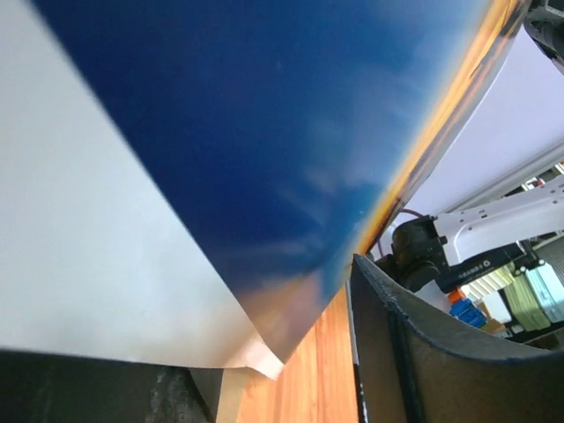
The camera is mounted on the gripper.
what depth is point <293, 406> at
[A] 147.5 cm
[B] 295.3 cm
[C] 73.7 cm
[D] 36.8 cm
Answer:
[D]
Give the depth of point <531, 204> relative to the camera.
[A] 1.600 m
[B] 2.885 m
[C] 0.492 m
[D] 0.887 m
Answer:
[C]
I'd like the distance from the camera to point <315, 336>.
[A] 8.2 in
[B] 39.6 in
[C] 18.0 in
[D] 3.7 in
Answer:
[C]
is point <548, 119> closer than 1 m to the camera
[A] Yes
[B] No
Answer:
[A]
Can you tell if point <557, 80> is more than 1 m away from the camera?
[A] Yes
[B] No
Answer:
[B]
